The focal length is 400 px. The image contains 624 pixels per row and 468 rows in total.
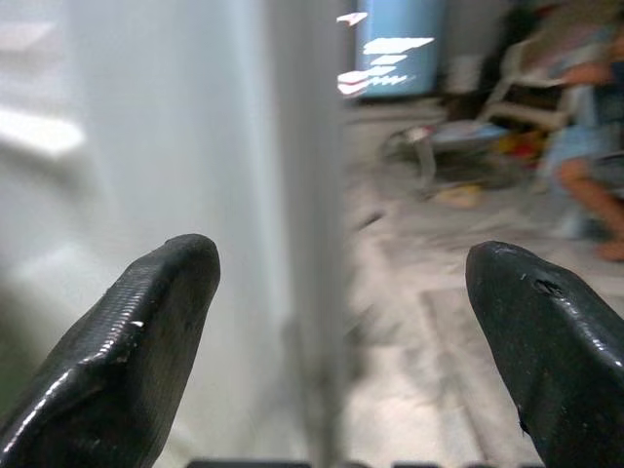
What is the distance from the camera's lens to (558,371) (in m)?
0.065

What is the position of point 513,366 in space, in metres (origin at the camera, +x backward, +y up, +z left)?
(-0.076, -0.025, -0.038)

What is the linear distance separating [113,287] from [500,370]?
0.253ft

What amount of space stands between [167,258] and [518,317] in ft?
0.228

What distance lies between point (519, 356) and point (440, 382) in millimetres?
1027

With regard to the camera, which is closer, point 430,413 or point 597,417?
point 597,417

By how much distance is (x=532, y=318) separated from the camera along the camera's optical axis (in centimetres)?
7.1

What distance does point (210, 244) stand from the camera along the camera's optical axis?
0.323 feet

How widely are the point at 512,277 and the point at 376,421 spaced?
941 millimetres

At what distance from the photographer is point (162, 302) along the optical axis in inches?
2.67

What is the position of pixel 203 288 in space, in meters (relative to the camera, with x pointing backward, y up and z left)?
(-0.090, -0.012, 0.025)

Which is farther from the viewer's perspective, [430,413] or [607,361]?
[430,413]

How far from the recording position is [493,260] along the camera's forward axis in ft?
0.311

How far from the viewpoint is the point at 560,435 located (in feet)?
0.211

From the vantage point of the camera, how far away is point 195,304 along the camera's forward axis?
85mm

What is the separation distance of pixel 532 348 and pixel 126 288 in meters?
0.072

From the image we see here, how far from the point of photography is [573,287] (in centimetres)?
7.4

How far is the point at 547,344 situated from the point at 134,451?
0.235ft

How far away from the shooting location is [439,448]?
87.0 cm

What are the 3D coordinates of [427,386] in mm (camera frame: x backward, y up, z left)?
(-987, -383, -282)
